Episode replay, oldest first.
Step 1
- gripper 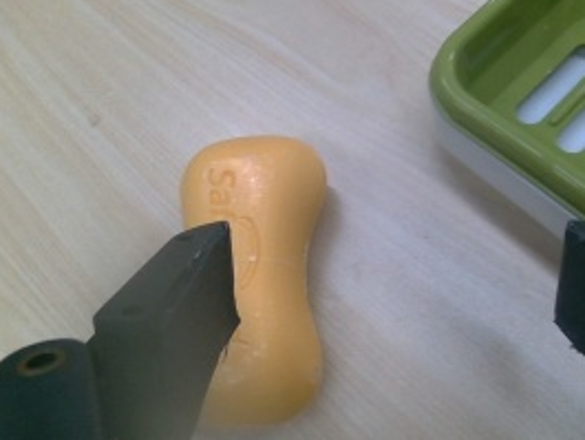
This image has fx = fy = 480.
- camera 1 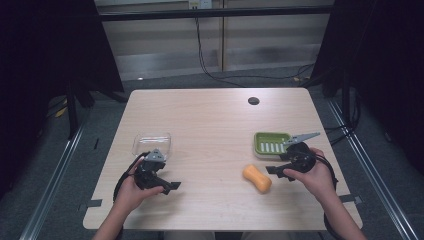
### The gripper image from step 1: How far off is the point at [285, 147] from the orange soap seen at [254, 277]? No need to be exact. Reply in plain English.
In the real scene, the orange soap seen at [254, 277] and the point at [285, 147] are separated by 2 in, point to point.

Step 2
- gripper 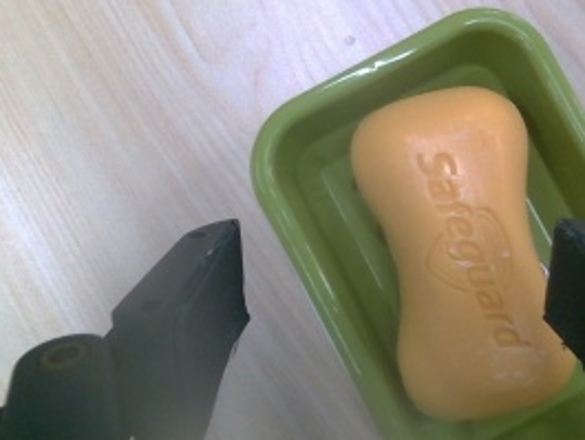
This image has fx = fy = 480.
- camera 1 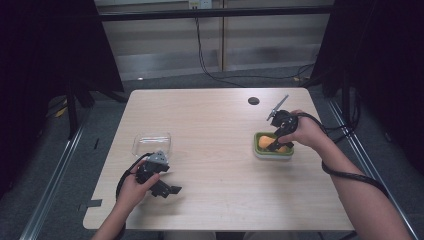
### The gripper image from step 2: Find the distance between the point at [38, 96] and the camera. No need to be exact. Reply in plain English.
The camera sees the point at [38, 96] at a depth of 7 in.

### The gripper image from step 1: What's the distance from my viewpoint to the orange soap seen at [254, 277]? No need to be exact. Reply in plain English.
The camera's distance to the orange soap seen at [254, 277] comes out to 6 in.

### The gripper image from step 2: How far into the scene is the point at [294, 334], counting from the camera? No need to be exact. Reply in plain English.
The estimated depth of the point at [294, 334] from the camera is 7 in.

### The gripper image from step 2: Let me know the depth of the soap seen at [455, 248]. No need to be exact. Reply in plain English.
From where the picture was taken, the soap seen at [455, 248] is about 5 in away.

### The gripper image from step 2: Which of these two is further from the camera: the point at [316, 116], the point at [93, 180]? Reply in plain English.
Depth comparison of the point at [316, 116] and the point at [93, 180]: the farther is the point at [93, 180].

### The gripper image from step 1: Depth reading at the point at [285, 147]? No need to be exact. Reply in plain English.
The depth at the point at [285, 147] is 6 in.

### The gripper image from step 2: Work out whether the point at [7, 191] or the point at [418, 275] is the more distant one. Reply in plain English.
Of the point at [7, 191] and the point at [418, 275], the camera is farther from the point at [7, 191].

